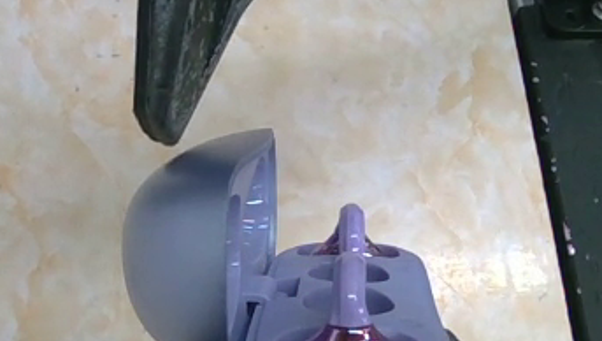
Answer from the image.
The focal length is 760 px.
Operator: How do pixel (546, 310) and pixel (388, 67) compare, which is closer to the camera?
Robot: Pretty sure it's pixel (546, 310).
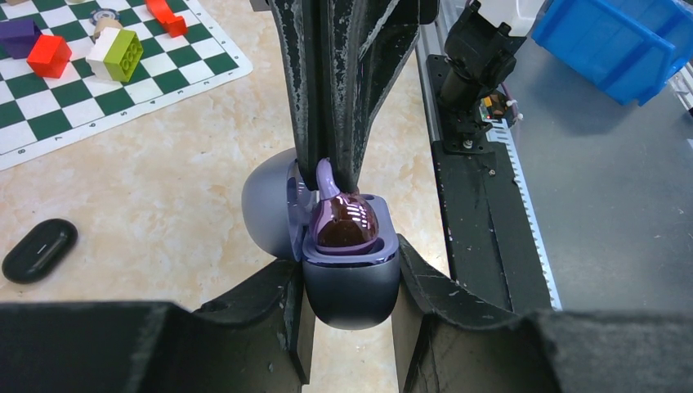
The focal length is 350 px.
Operator: How do pixel (283, 190) and pixel (442, 213) compare, which is closer to the camera?
Robot: Pretty sure it's pixel (283, 190).
